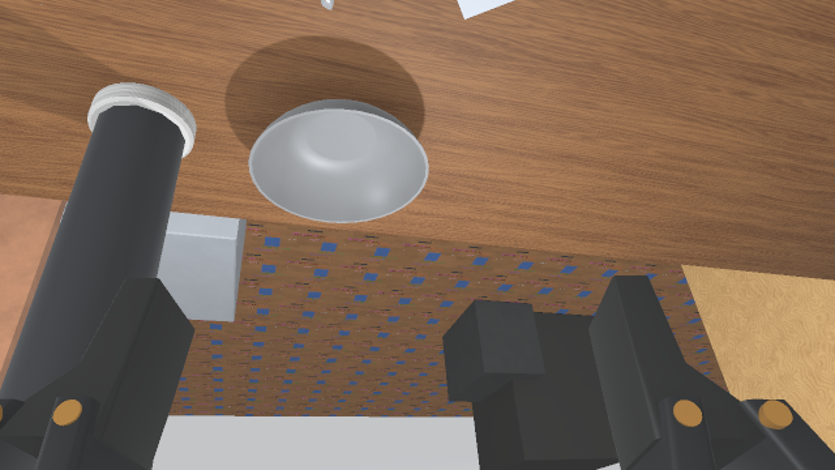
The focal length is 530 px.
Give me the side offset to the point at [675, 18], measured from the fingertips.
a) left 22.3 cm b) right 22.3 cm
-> b) right 22.3 cm
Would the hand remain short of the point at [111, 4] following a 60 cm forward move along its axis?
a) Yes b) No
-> b) No
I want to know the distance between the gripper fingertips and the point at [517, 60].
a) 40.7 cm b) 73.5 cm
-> a) 40.7 cm
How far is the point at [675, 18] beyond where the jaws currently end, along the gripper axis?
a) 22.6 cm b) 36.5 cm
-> b) 36.5 cm
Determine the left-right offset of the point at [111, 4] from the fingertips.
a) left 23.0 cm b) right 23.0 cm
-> a) left 23.0 cm
